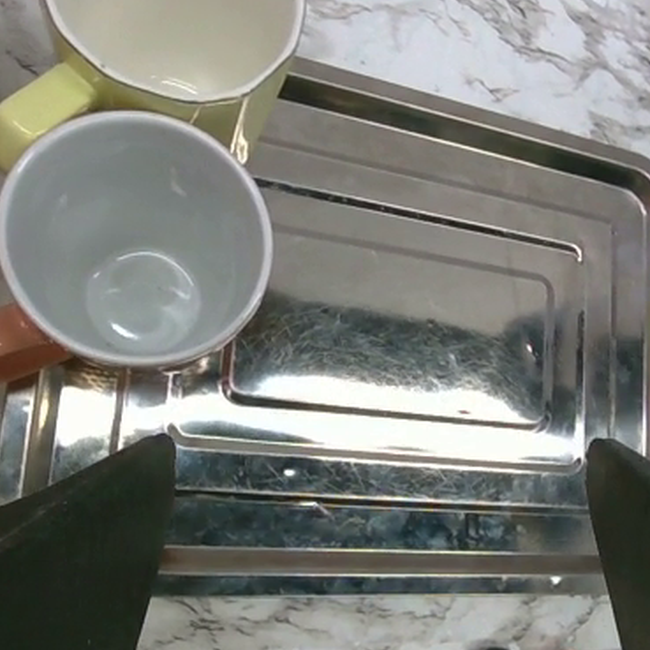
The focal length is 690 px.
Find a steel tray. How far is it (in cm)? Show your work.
Position in the image: (469, 314)
Edges: (337, 69), (337, 592)
Size in the image = 592 − 69 = 523 px
Actual size ≈ 26.0 cm
Depth = focal length × actual size / size in the image = 690 × 26.0 / 523 = 34.3 cm
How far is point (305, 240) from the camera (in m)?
0.343
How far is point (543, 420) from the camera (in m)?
0.382
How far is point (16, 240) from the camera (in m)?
0.205
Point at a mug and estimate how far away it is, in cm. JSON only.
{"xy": [132, 229], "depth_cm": 28.5}
